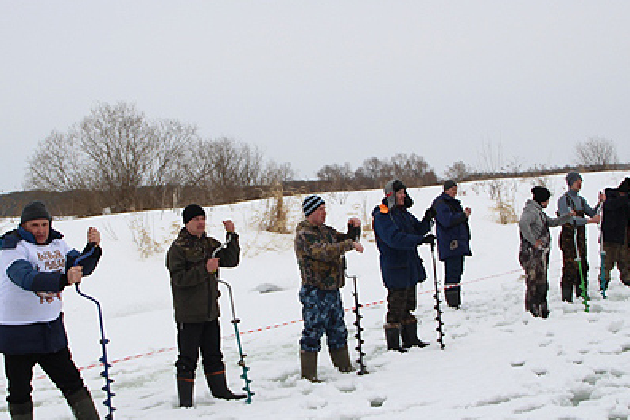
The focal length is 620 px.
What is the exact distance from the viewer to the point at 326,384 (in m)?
5.97

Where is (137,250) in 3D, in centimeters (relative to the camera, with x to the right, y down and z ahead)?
(-433, 99, 1477)

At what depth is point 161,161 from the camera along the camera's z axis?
2948 centimetres

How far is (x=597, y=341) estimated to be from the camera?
691 cm

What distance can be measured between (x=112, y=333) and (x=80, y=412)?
5.28m

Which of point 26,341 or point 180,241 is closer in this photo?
point 26,341

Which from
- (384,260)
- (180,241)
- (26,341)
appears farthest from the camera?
(384,260)

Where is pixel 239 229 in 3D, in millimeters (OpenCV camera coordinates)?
(-2083, 546, 16842)

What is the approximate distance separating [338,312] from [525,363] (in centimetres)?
190

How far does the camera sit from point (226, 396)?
5792 mm

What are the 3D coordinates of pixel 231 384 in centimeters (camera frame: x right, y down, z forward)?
(-90, 187, 653)

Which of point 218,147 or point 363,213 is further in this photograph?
point 218,147

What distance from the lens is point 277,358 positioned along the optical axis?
749cm

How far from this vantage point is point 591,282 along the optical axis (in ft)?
35.2

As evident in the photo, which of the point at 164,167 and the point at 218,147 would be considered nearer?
the point at 164,167

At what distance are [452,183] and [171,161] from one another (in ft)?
73.6

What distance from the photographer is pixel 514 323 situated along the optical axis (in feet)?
26.8

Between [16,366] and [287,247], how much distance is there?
11.6 metres

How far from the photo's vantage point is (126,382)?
6.93 m

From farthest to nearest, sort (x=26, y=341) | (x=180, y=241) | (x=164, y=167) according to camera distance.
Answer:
(x=164, y=167)
(x=180, y=241)
(x=26, y=341)

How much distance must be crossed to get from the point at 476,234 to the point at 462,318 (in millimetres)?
9697

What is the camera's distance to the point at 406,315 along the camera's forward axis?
736 centimetres

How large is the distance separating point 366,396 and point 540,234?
387cm
